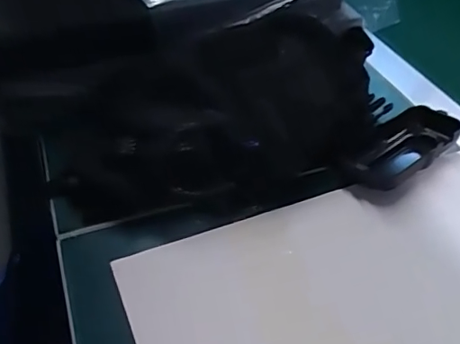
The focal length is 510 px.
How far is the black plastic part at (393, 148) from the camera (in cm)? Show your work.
Edges: (357, 184), (443, 112)
Real span ≈ 9.4 cm
Span in pixels = sqrt((443 - 357)^2 + (184 - 112)^2) = 112 px
Distance = focal length * real span / span in pixels = 510 * 9.4 / 112 = 42.8 cm
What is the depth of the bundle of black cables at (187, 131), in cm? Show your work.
Edges: (48, 183), (366, 58)
Real span ≈ 28.8 cm
Span in pixels = sqrt((366 - 48)^2 + (183 - 58)^2) = 342 px
Distance = focal length * real span / span in pixels = 510 * 28.8 / 342 = 42.9 cm
